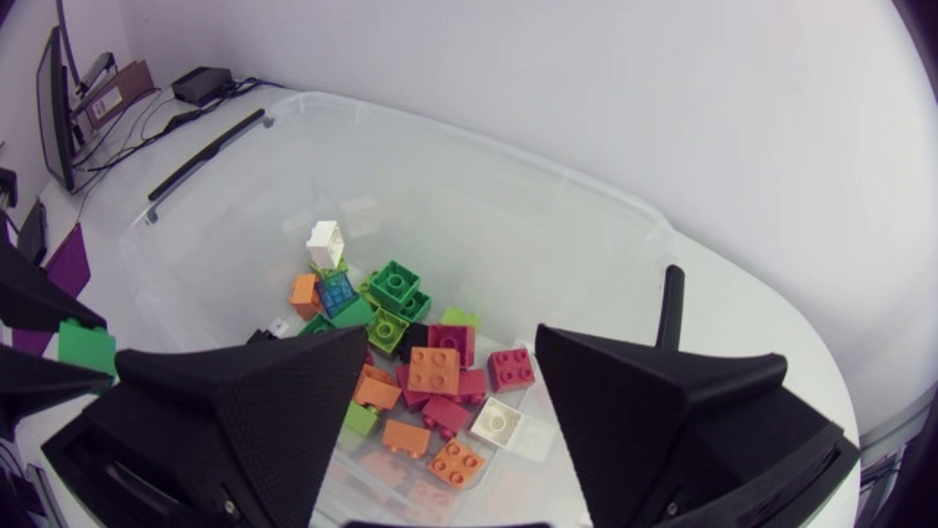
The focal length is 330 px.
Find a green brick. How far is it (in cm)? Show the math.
Pixel: (386, 329)
Edges: (377, 347), (394, 316)
Apparent size = sqrt((394 - 377)^2 + (347 - 316)^2) = 35 px
Physical size ≈ 3.0 cm
Distance = focal length * physical size / apparent size = 330 * 3.0 / 35 = 28.3 cm
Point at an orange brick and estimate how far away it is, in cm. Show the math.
Pixel: (434, 361)
Edges: (409, 371), (458, 371)
Apparent size = 458 - 409 = 49 px
Physical size ≈ 3.3 cm
Distance = focal length * physical size / apparent size = 330 * 3.3 / 49 = 22.2 cm
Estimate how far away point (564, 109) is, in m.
0.398
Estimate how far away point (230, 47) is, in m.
0.628
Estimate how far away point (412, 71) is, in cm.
47.0
